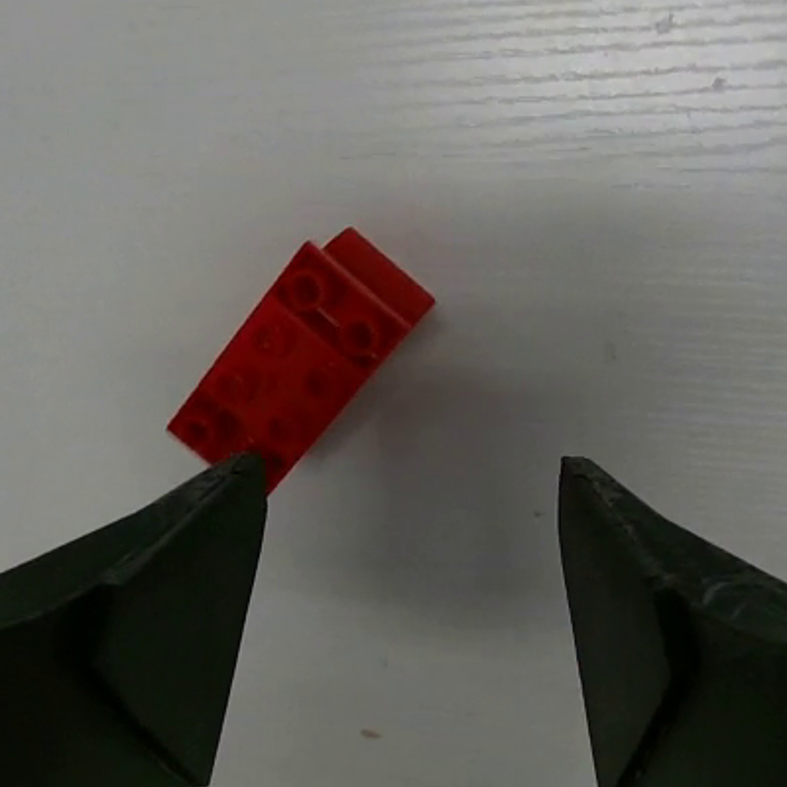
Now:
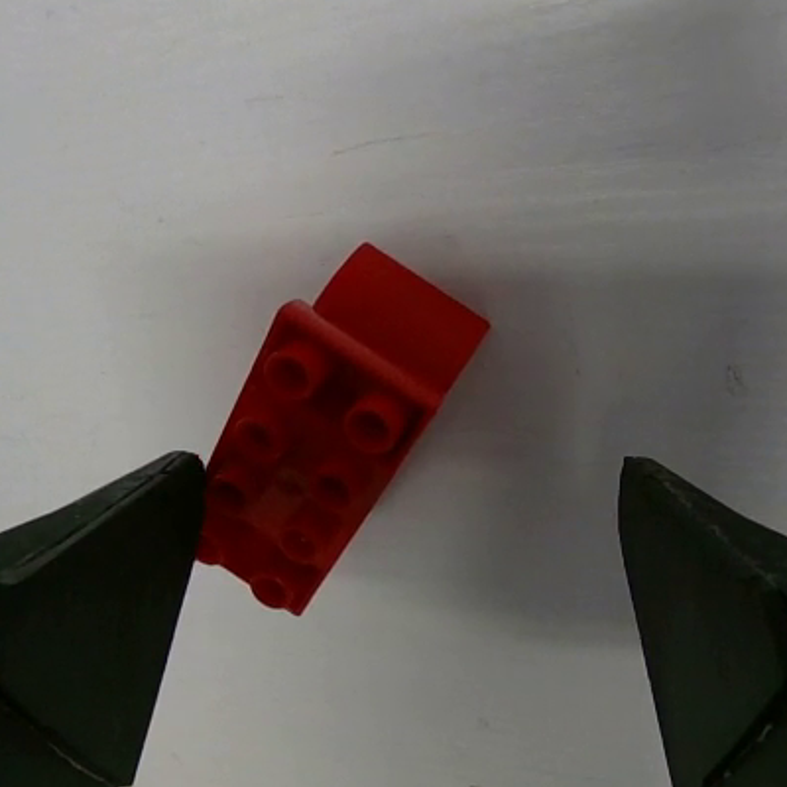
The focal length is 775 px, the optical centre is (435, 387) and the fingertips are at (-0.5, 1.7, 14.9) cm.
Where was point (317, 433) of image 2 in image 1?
[314, 344]
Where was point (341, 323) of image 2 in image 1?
[339, 268]
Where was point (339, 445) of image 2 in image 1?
[329, 355]
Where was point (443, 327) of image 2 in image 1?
[405, 292]
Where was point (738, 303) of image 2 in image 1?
[616, 298]
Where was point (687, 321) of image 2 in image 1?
[580, 308]
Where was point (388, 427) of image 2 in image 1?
[372, 336]
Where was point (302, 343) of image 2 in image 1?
[316, 268]
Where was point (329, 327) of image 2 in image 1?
[334, 262]
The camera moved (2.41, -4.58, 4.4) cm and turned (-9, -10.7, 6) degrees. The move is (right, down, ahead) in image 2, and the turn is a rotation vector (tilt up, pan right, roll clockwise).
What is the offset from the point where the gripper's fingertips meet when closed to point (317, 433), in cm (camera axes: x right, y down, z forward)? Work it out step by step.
In image 1: (314, 344)
Lens distortion: small
With the camera's turn undone = (314, 344) rotated by (9, 10.7, -6) degrees = (448, 226)
Disparity in y = 226 - 433 = -207 px
Pixels from centre = 226 - 387 = -161 px
Depth = (focal length * move down - pixels from centre * move ahead) / disparity = (775 * (-4.58) - (-161) * 4.4) / (-207) = (-3549.5 - (-708.4)) / (-207) = -2841.1 / (-207) = 13.7 cm
Right of the camera = (x - centre x) * depth / focal length = (317 - 435) * 13.7 / 775 = -2.1 cm
Down from the camera = (y - centre y) * depth / focal length = (433 - 387) * 13.7 / 775 = 0.8 cm
From the fingertips = (right, down, depth) - fingertips = (-2.1, 0.8, 13.7) - (-0.5, 1.7, 14.9) = (-1.6, -0.9, -1.2) cm
Between the fingers? maybe
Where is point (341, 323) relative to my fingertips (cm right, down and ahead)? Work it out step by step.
In image 1: (339, 268)
Lens distortion: small
With the camera's turn undone = (339, 268) rotated by (9, 10.7, -6) degrees = (465, 144)
Disparity in y = 144 - 323 = -179 px
Pixels from centre = 144 - 387 = -243 px
Depth = (focal length * move down - pixels from centre * move ahead) / disparity = (775 * (-4.58) - (-243) * 4.4) / (-179) = (-3549.5 - (-1069.2)) / (-179) = -2480.3 / (-179) = 13.9 cm
Right of the camera = (x - centre x) * depth / focal length = (341 - 435) * 13.9 / 775 = -1.7 cm
Down from the camera = (y - centre y) * depth / focal length = (323 - 387) * 13.9 / 775 = -1.1 cm
From the fingertips = (right, down, depth) - fingertips = (-1.7, -1.1, 13.9) - (-0.5, 1.7, 14.9) = (-1.2, -2.8, -1.0) cm
Between the fingers? no
